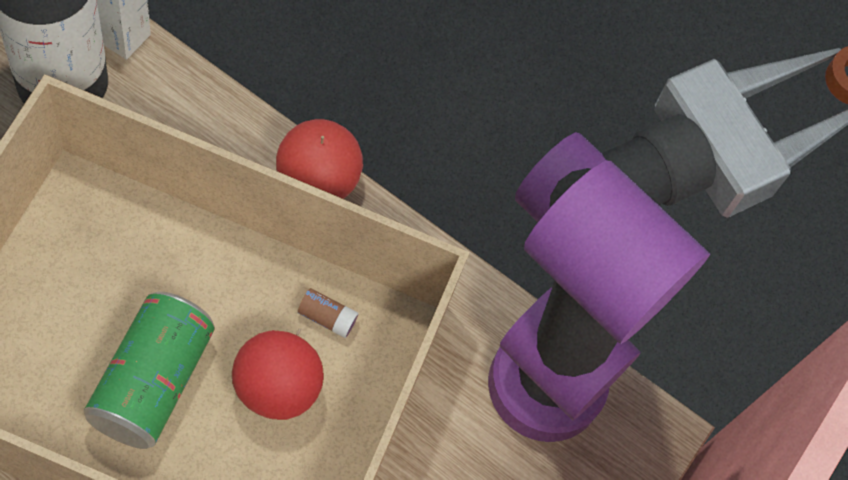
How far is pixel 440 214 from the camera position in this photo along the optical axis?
224.4cm

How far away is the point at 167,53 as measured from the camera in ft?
4.143

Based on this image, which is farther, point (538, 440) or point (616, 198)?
point (538, 440)

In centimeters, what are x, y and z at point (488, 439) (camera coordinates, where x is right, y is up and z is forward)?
(5.8, -17.9, 113.3)

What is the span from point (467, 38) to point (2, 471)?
5.052ft

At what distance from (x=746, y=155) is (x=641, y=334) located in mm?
1127

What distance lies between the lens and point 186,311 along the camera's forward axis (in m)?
1.075

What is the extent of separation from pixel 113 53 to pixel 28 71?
125 millimetres

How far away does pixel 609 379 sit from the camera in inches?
40.42

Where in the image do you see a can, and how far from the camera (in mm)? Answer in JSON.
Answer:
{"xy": [150, 370], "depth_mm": 1047}

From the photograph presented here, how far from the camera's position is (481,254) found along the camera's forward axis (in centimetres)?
222.1

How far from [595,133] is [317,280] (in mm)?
1284

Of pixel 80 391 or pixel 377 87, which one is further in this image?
pixel 377 87

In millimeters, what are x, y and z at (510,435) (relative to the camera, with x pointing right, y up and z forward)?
(78, -176, 1137)

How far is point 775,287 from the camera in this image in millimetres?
2273

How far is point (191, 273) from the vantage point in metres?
1.160

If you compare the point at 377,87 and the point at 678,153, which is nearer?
the point at 678,153

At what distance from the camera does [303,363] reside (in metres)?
1.059
